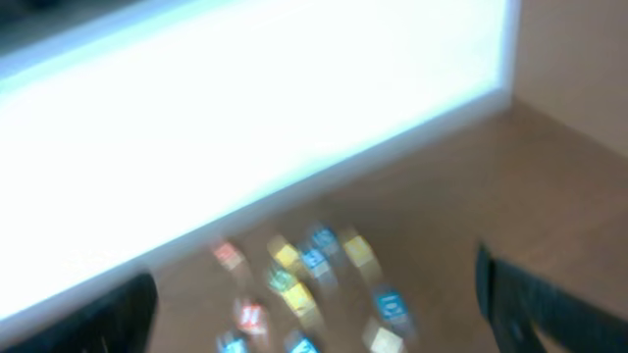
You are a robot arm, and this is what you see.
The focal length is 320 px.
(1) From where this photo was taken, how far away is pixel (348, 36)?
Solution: 523 millimetres.
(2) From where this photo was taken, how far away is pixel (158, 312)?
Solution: 546 millimetres.
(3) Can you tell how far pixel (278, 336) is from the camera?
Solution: 466 millimetres.
